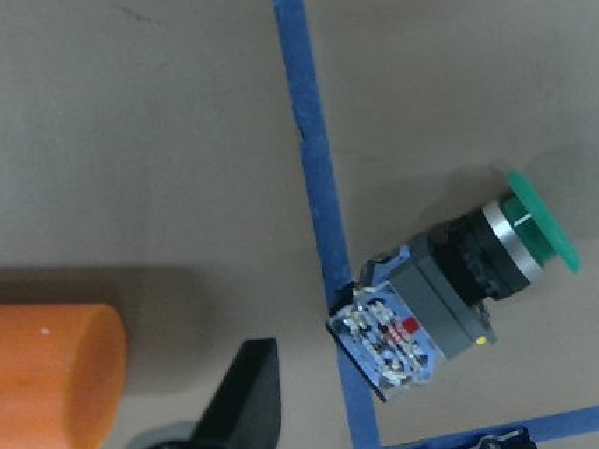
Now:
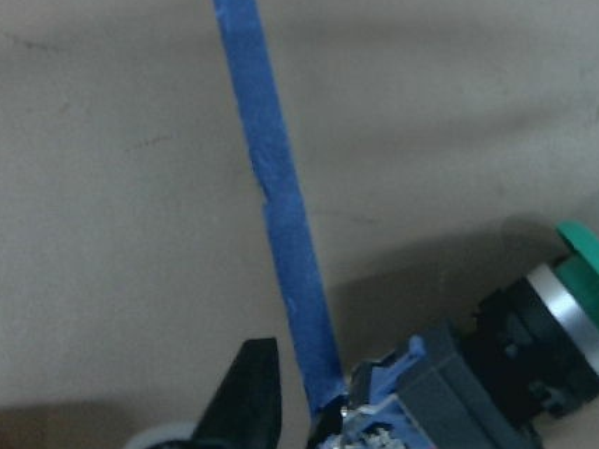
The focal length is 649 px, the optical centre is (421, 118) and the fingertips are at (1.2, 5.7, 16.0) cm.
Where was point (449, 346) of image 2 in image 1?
[426, 252]
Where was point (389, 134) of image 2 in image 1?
[393, 100]
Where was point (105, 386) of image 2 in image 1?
[185, 257]
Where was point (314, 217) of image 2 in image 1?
[335, 154]
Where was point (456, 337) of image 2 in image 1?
[431, 246]
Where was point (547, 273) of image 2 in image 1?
[496, 207]
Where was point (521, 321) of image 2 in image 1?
[474, 237]
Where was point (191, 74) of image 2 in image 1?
[253, 47]
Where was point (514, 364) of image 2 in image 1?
[468, 265]
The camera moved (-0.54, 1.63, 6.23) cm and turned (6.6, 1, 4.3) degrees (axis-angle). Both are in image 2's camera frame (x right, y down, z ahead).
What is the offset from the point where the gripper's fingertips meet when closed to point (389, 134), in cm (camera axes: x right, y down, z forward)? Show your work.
Match in image 1: (393, 100)
Lens distortion: small
Without the rotation = (393, 100) rotated by (-6.6, -1, -4.3) degrees = (383, 177)
Shift in y = 177 - 134 = 43 px
Pixels from centre = 177 - 118 = 59 px
Depth = (focal length · move down - pixels from centre · move ahead) / shift = (649 · 1.63 - 59 · 6.23) / 43 = (1057.87 - 367.57) / 43 = 690.3 / 43 = 16.1 cm
Right of the camera = (x - centre x) · depth / focal length = (389 - 421) · 16.1 / 649 = -0.8 cm
Down from the camera = (y - centre y) · depth / focal length = (134 - 118) · 16.1 / 649 = 0.4 cm
Offset = (right, down, depth) - fingertips = (-0.8, 0.4, 16.1) - (1.2, 5.7, 16.0) = (-2.0, -5.3, 0.1) cm
Would closing now pinch that exact spot? no
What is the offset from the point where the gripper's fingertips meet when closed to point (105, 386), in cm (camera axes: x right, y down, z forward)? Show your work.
Match in image 1: (185, 257)
Lens distortion: small
Without the rotation = (185, 257) rotated by (-6.6, -1, -4.3) degrees = (178, 357)
Shift in x = 178 - 105 = 73 px
Pixels from centre = 178 - 421 = -243 px
Depth = (focal length · move right - pixels from centre · move ahead) / shift = (649 · (-0.54) - (-243) · 6.23) / 73 = (-350.46 - (-1513.89)) / 73 = 1163.43 / 73 = 15.9 cm
Right of the camera = (x - centre x) · depth / focal length = (105 - 421) · 15.9 / 649 = -7.7 cm
Down from the camera = (y - centre y) · depth / focal length = (386 - 118) · 15.9 / 649 = 6.6 cm
Offset = (right, down, depth) - fingertips = (-7.7, 6.6, 15.9) - (1.2, 5.7, 16.0) = (-8.9, 0.9, -0.1) cm
Would closing now pinch that exact spot? no
